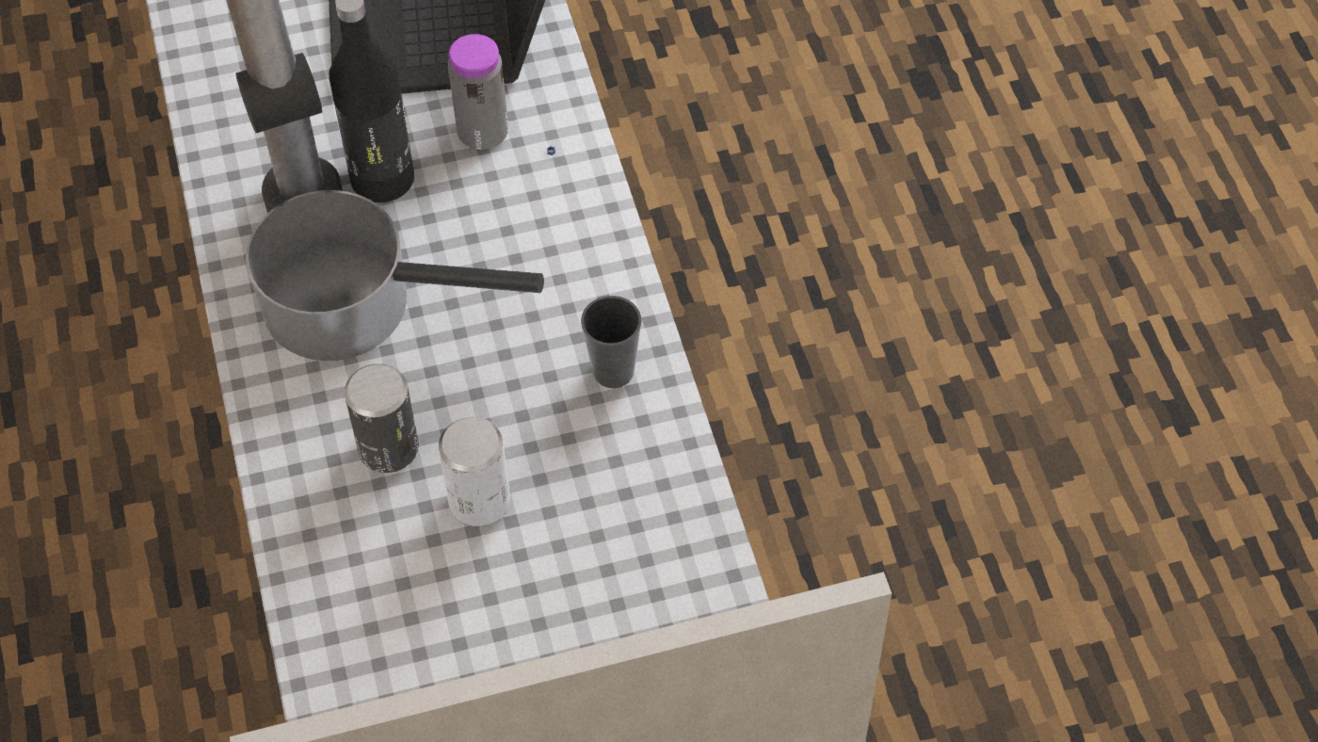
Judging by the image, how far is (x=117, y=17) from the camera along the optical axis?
3614 mm

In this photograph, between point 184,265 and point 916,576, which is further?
point 184,265

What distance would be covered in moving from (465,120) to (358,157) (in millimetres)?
141

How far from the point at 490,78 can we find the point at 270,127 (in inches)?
10.46

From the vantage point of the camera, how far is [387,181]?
249.1 centimetres

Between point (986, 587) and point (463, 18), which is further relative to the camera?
point (986, 587)

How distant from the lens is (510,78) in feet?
8.568

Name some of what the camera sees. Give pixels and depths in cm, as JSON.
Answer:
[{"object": "cup", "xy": [612, 339], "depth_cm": 237.7}, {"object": "pot", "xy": [345, 275], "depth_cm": 245.9}]

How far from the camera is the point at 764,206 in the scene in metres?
3.382

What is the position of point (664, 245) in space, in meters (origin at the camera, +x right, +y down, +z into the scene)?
(0.008, -0.196, 3.342)

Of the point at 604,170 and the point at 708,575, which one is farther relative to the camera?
the point at 604,170

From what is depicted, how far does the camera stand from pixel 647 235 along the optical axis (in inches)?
131.99

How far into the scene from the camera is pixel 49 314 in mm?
3281

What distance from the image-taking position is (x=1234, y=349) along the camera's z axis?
3226mm

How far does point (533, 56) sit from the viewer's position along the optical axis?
264.4cm

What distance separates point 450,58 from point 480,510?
546 mm

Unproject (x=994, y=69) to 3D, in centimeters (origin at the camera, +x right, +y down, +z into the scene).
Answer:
(55.3, -49.7, 353.4)

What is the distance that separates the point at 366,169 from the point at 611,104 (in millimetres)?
1080
